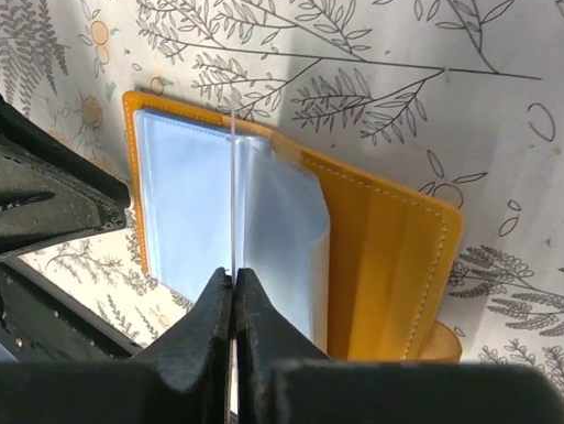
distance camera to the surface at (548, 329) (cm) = 15.1
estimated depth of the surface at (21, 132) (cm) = 21.4
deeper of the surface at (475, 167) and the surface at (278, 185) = surface at (278, 185)
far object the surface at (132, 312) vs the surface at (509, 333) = surface at (132, 312)
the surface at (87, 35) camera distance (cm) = 22.5
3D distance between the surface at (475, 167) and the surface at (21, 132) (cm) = 19.4
